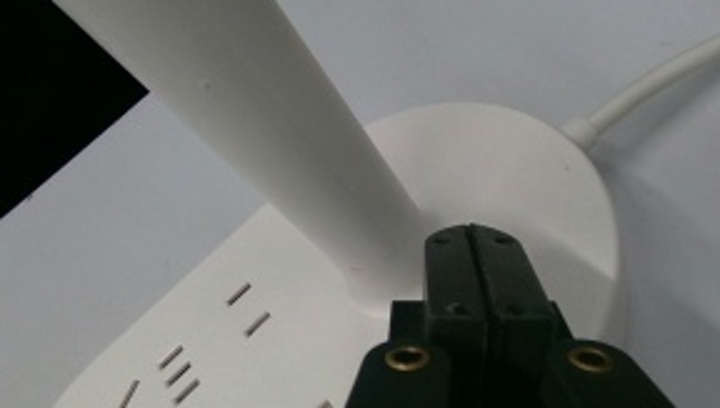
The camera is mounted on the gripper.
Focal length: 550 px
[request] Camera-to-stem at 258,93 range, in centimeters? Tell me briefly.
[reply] Somewhere near 7.9 cm.
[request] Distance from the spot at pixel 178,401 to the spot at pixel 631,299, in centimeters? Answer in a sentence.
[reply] My estimate is 11.9 cm.
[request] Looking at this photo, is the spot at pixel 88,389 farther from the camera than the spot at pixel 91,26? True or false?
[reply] True
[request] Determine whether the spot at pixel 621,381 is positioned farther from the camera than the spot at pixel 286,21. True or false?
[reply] False
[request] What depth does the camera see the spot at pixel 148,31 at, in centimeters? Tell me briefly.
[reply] Roughly 7.0 cm from the viewpoint.
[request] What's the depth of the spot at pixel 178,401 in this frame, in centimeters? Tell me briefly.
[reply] 14.1 cm, roughly.
